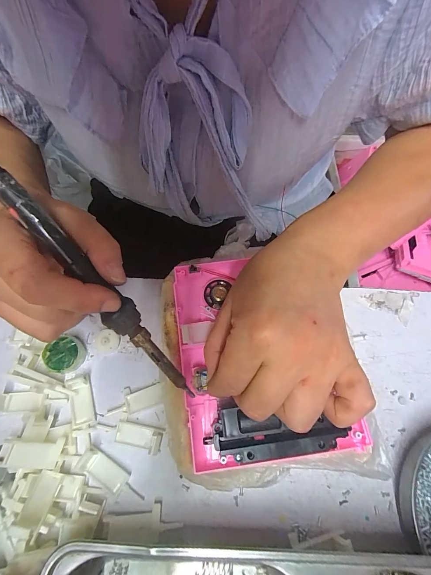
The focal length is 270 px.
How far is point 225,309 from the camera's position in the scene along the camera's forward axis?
0.192m

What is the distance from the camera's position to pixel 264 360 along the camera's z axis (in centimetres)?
15.2

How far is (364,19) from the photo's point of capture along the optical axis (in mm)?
157

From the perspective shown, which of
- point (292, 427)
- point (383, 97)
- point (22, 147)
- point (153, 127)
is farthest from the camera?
point (22, 147)

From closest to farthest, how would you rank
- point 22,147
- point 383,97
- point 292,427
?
point 292,427 → point 383,97 → point 22,147

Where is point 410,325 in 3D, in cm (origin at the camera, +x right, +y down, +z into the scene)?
(19.7, 3.8, 28.3)

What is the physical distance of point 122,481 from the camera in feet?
0.730

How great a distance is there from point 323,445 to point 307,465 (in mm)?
26

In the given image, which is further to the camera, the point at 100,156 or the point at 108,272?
the point at 100,156

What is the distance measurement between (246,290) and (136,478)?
18.5 cm

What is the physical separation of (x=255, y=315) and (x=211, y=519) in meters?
0.178

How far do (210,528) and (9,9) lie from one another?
0.377 m

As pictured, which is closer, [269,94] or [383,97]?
[269,94]

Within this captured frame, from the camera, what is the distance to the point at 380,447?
0.697 ft

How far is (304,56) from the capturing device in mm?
171

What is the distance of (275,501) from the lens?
22.2 cm

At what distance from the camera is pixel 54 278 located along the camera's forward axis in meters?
0.140

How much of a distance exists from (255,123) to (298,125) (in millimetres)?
35

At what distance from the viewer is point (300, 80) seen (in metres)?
0.179

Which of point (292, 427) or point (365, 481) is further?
point (365, 481)

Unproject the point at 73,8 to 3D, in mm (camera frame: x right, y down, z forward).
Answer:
(-80, -157, 150)

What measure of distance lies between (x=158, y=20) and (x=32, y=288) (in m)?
0.168

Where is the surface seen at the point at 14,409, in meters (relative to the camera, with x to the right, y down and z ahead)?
(-0.179, 0.108, 0.239)
